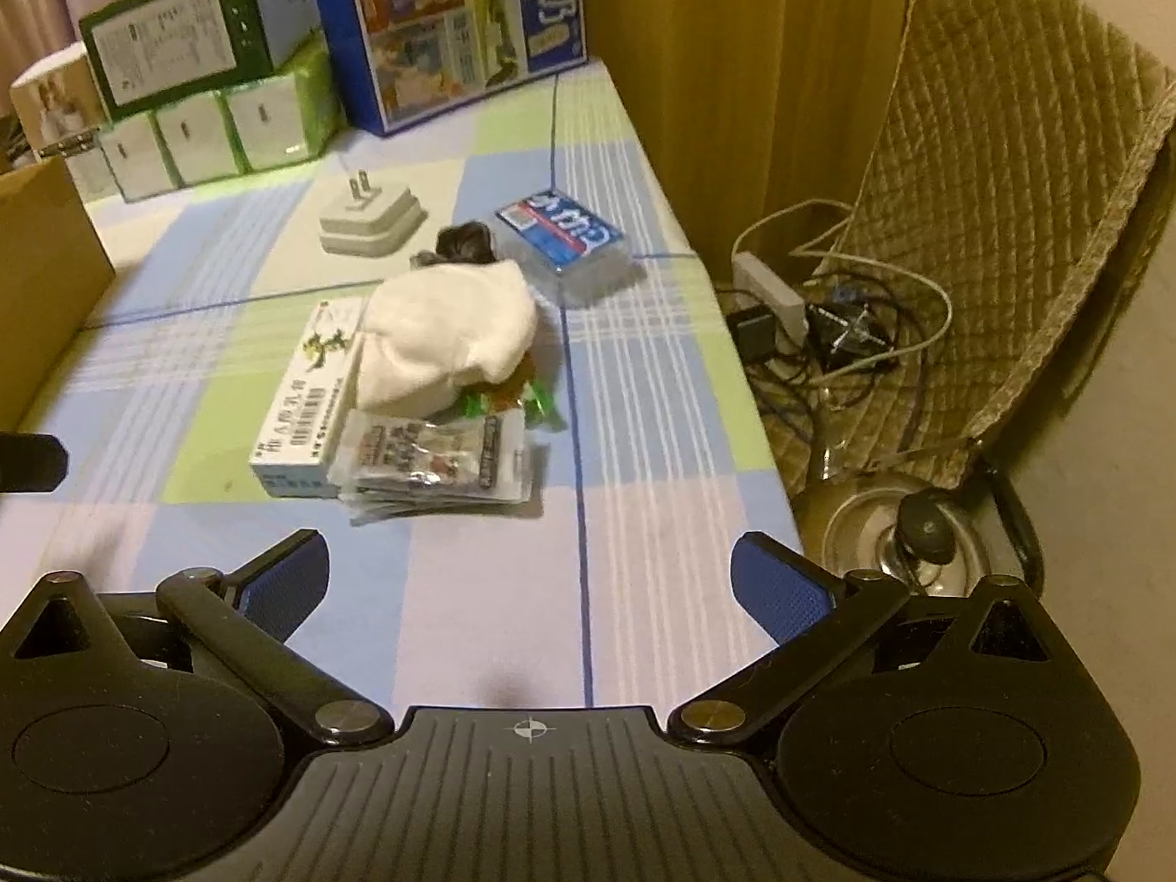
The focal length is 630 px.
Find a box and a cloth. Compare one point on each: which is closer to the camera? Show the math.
Box: at (445, 7), depth: about 53.0 cm
Cloth: at (440, 327), depth: about 30.1 cm
Depths: 30.1 < 53.0
Closer: cloth
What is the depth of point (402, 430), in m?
0.282
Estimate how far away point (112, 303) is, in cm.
44.0
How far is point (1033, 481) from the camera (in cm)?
57.8
